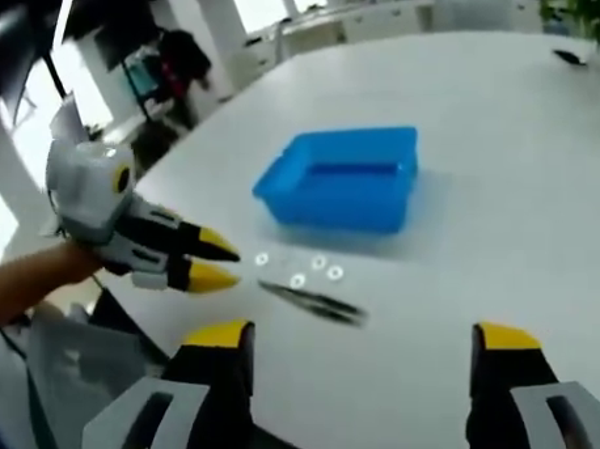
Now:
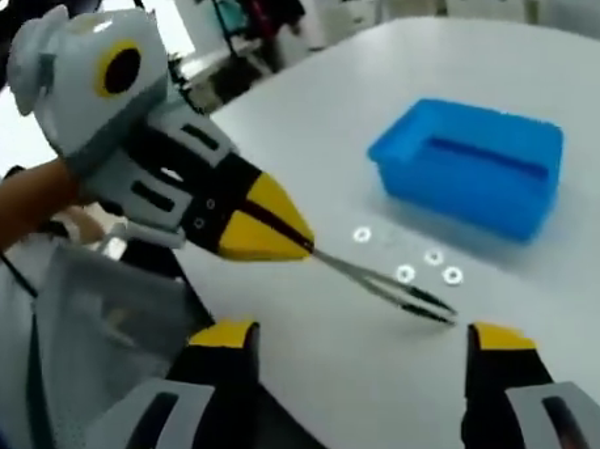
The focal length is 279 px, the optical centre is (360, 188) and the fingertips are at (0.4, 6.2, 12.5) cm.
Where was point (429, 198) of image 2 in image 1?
[308, 216]
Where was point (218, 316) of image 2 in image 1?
[169, 351]
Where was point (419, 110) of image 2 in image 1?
[297, 145]
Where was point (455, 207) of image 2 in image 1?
[329, 218]
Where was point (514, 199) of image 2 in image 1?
[374, 199]
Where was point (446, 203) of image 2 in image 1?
[321, 217]
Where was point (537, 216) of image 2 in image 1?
[402, 207]
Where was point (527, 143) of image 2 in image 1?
[384, 148]
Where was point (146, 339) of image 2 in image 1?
[116, 383]
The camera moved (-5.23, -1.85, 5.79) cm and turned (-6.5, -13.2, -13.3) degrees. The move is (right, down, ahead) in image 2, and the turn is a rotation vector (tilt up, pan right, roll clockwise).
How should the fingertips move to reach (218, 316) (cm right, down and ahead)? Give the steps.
Match in image 1: (169, 351)
Lens distortion: too large to triangulate
Depth ≈ 22.0 cm
Right of the camera ≈ -13.6 cm
Down from the camera ≈ 12.1 cm
From the fingertips = (right, down, depth) − fingertips = (-13.6, 12.1, 22.0) − (0.4, 6.2, 12.5) = (-14.0, 5.9, 9.5) cm
Would the fingertips close on that exact spot? no
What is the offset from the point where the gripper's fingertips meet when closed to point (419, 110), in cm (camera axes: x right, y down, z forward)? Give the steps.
Match in image 1: (297, 145)
Lens distortion: too large to triangulate
Depth ≈ 30.9 cm
Right of the camera ≈ 6.9 cm
Down from the camera ≈ -9.1 cm
From the fingertips = (right, down, depth) − fingertips = (6.9, -9.1, 30.9) − (0.4, 6.2, 12.5) = (6.5, -15.3, 18.4) cm
Would the fingertips close on that exact spot? no
